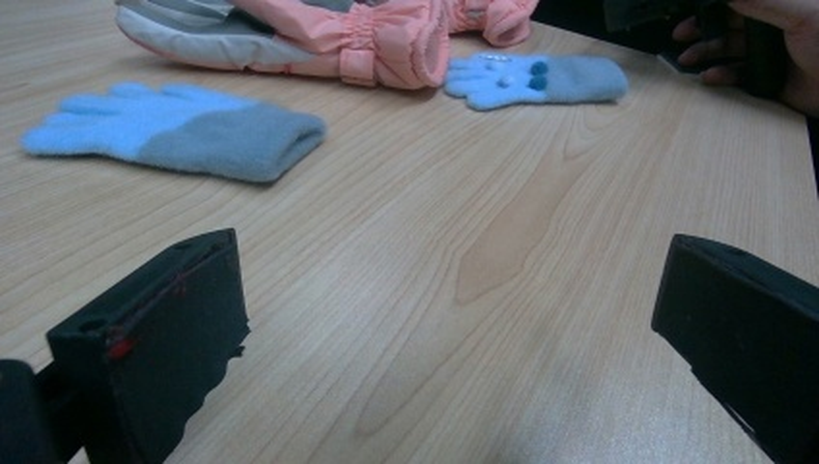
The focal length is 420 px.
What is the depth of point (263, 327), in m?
0.140
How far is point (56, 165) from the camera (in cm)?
19.3
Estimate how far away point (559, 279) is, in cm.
17.0
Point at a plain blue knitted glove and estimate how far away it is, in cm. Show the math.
Location: (174, 136)
Edges: (55, 113), (315, 145)
Size in pixels = √((315 - 55)² + (145 - 113)²) = 262 px
Real size ≈ 13.5 cm
Depth = focal length · real size / size in pixels = 420 · 13.5 / 262 = 21.6 cm
